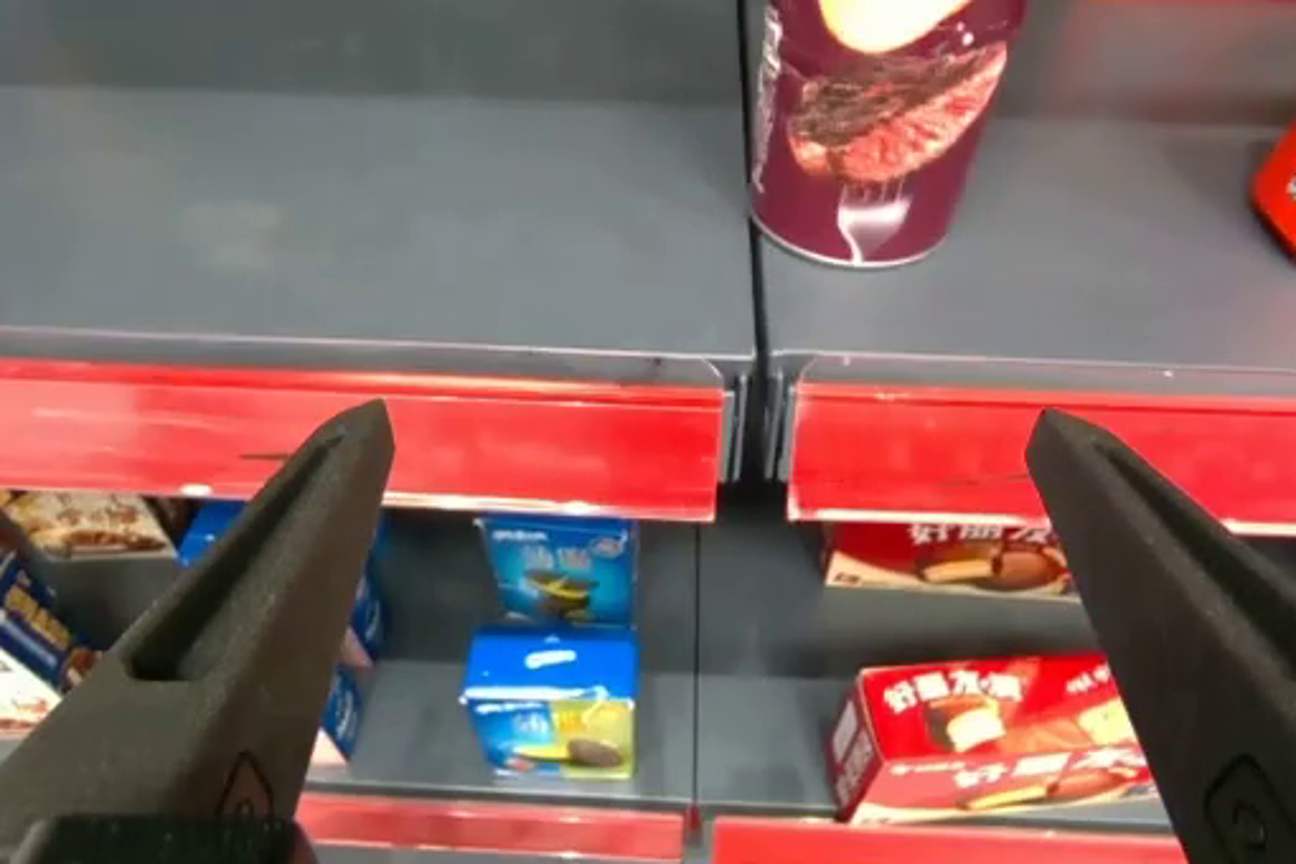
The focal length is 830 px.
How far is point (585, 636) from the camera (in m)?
0.48
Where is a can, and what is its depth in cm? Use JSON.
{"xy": [883, 67], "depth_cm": 20.3}
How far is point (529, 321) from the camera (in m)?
0.24
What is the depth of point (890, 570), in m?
0.63
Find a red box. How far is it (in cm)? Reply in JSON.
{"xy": [997, 735], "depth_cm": 46.2}
